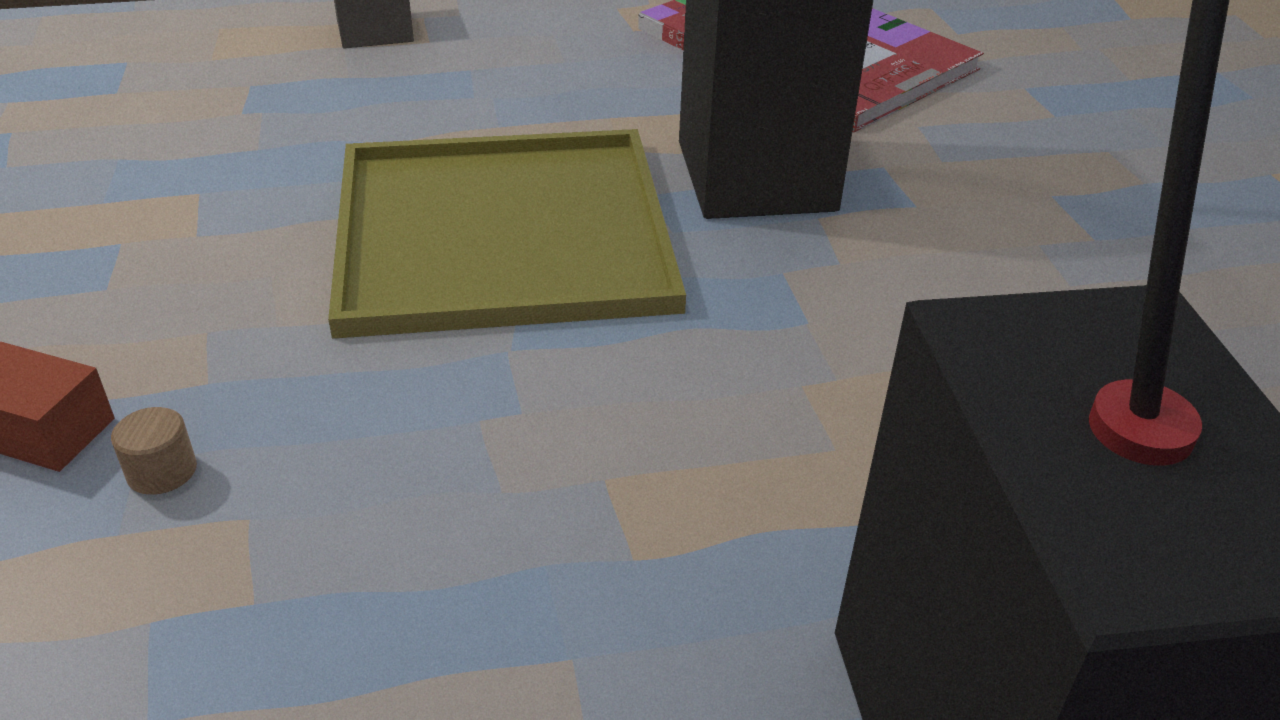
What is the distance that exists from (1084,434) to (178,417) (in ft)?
1.02

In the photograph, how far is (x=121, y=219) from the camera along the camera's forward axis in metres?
0.55

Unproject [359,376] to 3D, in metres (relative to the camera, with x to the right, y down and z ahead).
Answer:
(-0.115, 0.007, 0.470)

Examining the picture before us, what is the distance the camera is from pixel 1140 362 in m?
0.24

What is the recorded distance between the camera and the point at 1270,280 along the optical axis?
537 mm

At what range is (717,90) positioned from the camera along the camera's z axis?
0.52m

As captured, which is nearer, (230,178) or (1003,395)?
(1003,395)

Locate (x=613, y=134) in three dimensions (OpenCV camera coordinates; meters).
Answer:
(-0.014, -0.120, 0.607)

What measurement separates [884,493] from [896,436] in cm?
2.1

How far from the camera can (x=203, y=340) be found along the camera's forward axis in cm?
48.5

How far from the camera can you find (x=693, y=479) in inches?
16.91

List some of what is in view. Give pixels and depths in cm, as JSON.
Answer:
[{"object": "cylinder", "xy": [154, 450], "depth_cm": 40.4}]

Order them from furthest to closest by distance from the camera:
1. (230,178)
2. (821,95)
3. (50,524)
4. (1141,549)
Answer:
(230,178), (821,95), (50,524), (1141,549)

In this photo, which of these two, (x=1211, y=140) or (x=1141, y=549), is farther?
(x=1211, y=140)

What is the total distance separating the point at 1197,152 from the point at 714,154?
1.094 feet

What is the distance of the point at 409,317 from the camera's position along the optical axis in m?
0.49

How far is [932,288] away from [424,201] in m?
0.25

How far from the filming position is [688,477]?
16.94 inches
